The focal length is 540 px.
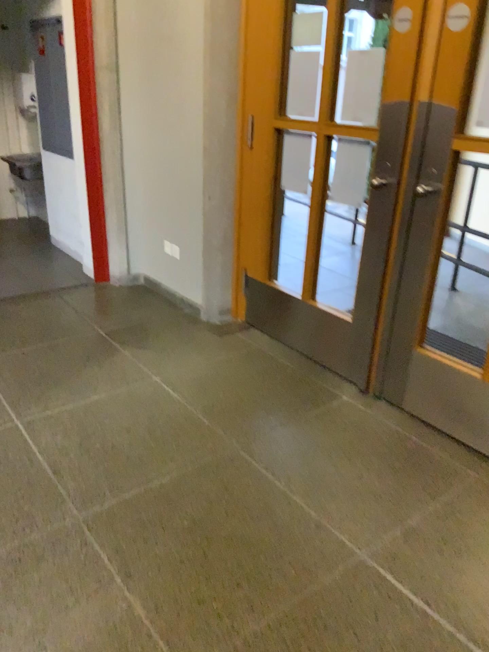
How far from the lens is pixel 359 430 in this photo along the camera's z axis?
240 centimetres

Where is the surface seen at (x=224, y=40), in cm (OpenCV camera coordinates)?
(-10, -145, 283)

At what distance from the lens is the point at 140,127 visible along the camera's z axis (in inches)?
145

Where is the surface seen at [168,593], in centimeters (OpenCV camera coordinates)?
(-22, 81, 160)

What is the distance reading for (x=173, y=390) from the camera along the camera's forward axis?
266 cm

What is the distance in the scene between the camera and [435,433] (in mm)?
2396

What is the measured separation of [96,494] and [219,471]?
1.51 ft

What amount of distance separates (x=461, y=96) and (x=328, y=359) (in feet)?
4.58

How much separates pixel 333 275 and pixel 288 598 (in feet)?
9.66

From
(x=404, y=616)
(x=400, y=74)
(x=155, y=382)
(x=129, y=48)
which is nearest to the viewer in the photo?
(x=404, y=616)

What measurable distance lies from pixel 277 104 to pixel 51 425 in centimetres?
193

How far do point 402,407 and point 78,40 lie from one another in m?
2.98

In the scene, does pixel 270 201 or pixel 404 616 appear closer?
pixel 404 616

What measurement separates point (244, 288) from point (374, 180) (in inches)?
46.7

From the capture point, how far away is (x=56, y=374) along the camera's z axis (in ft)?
9.03

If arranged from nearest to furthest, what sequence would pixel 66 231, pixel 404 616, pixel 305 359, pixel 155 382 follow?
pixel 404 616 < pixel 155 382 < pixel 305 359 < pixel 66 231

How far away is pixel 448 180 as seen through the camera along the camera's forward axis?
84.2 inches

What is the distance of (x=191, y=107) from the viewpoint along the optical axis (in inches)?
124

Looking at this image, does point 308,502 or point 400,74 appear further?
point 400,74

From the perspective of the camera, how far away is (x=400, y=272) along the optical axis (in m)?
2.38

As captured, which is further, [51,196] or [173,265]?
[51,196]

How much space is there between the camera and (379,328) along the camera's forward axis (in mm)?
2557

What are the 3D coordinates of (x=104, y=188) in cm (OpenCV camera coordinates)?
(-96, -90, 376)
